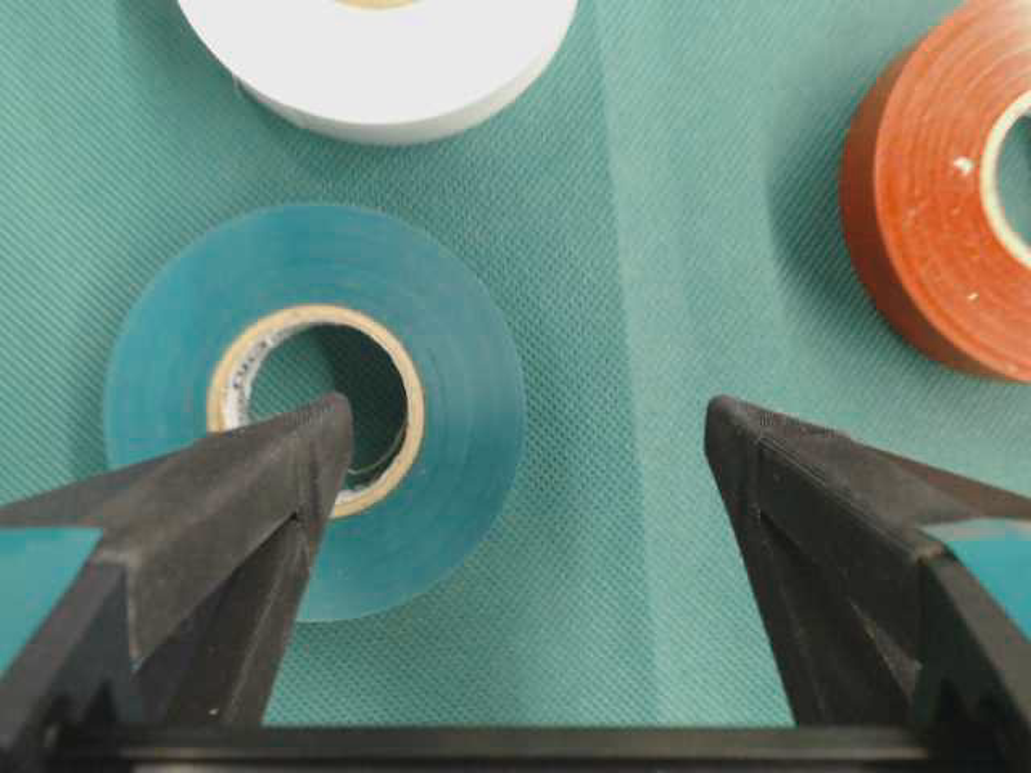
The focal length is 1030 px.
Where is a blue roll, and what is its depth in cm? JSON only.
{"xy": [277, 272], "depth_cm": 17.6}
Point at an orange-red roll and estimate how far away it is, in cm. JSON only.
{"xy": [939, 256], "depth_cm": 17.9}
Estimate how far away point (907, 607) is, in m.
0.097
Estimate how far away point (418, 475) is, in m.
0.176
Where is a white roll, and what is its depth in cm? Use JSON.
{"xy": [360, 71], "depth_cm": 17.5}
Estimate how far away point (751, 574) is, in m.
0.146
